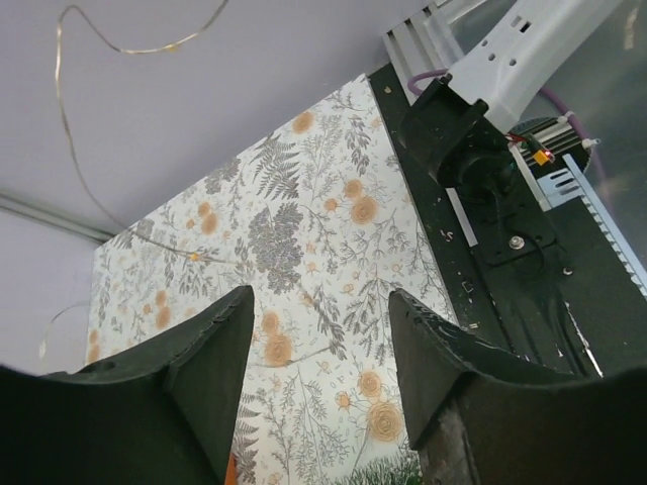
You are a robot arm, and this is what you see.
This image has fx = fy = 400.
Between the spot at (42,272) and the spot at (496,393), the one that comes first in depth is the spot at (496,393).
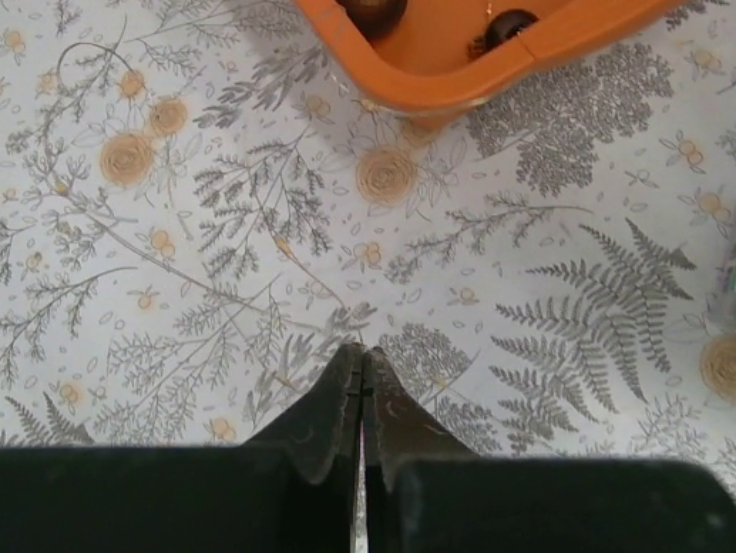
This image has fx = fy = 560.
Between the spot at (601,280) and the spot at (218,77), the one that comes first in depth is the spot at (601,280).
